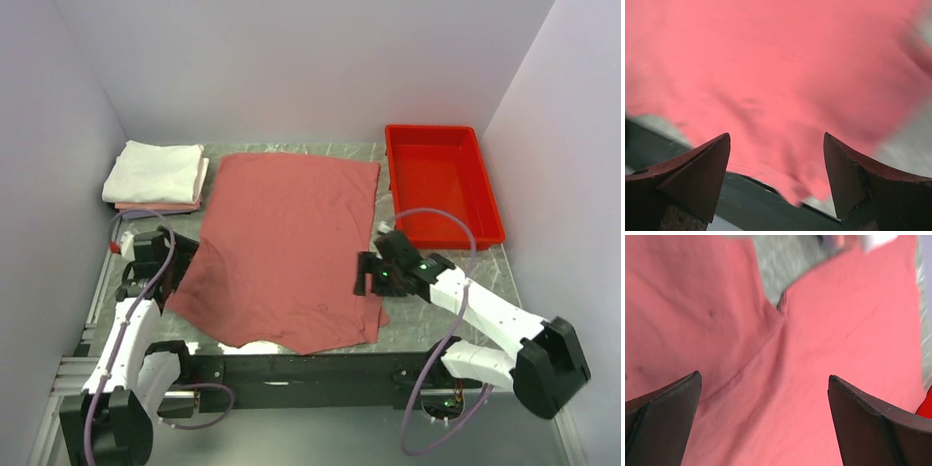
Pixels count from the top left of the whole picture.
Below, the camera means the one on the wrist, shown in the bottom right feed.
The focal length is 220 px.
Would you say the surface at column 898, row 315 lies more than 21 centimetres from where the camera is? -> Yes.
Between the surface at column 706, row 434 and the red cloth located at column 830, row 339, which is further from where the shot was taken? Answer in a sentence. -> It would be the red cloth located at column 830, row 339.
quick q: the surface at column 866, row 361 farther from cam than the surface at column 706, row 406? -> Yes.
The surface at column 747, row 303 further away than the surface at column 861, row 462? -> Yes.
how far away is the surface at column 790, row 371 from the camera in this shot
Answer in centimeters. Tell me briefly. -> Roughly 30.5 centimetres from the viewpoint.
